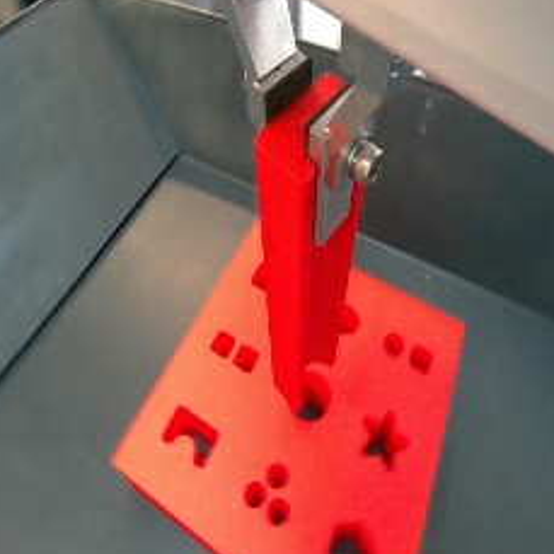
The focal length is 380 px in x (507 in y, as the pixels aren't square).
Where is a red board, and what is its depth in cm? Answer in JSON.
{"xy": [267, 489], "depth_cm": 28.7}
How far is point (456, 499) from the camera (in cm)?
32.9
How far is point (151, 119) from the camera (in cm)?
52.9
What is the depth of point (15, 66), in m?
0.431
